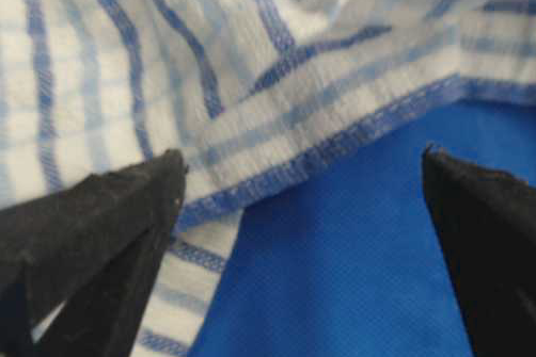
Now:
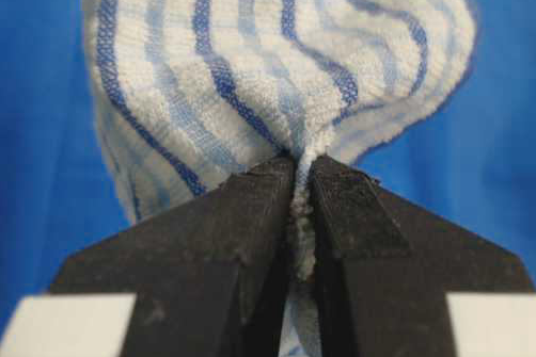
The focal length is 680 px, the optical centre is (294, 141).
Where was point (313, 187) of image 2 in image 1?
on the gripper
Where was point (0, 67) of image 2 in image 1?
out of view
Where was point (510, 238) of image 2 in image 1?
out of view
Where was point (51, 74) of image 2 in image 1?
out of view
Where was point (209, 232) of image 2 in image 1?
on the gripper
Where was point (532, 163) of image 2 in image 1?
out of view
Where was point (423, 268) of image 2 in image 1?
on the gripper
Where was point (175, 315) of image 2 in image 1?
on the gripper
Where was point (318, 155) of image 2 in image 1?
moved
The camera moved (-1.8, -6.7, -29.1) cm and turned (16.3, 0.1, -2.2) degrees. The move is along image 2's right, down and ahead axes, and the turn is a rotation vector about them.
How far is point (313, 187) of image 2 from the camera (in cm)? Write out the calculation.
Same point in image 1: it moves with the camera, so can't triangulate
Depth by eye: about 13.4 cm
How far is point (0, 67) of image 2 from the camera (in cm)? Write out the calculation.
Same point in image 1: out of view, so can't triangulate
Depth by eye: about 57.6 cm
